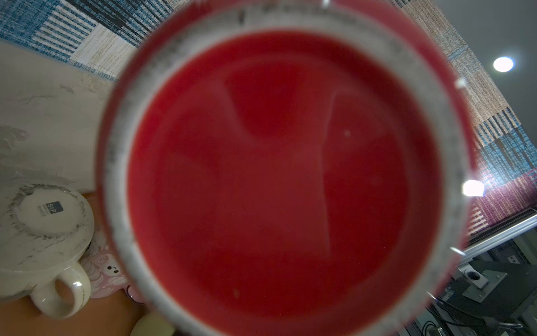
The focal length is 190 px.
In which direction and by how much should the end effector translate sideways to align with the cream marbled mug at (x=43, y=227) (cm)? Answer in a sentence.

Laterally, the cream marbled mug at (x=43, y=227) lies away from the gripper tips by 19.1cm left.

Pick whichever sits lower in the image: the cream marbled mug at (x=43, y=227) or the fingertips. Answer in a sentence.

In the image, the fingertips appear lower than the cream marbled mug at (x=43, y=227).

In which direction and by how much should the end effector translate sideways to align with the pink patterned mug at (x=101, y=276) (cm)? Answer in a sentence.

Laterally, the pink patterned mug at (x=101, y=276) lies away from the gripper tips by 18.3cm left.

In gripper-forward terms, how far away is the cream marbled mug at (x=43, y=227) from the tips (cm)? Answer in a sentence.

Only counting the approach direction, the cream marbled mug at (x=43, y=227) is forward of the fingertip plane by 6.7cm.

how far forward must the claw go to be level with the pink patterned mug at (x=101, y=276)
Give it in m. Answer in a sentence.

The approach depth from the fingertips to the pink patterned mug at (x=101, y=276) is about 0.083m.

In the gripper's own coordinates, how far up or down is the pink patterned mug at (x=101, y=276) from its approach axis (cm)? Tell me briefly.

Move the gripper 12.6cm down.

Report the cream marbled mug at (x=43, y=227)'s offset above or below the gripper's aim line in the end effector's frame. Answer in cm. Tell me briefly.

Move 3.7cm down.

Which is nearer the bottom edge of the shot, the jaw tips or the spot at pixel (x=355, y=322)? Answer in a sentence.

The spot at pixel (x=355, y=322) is nearer the bottom of the shot than the jaw tips.

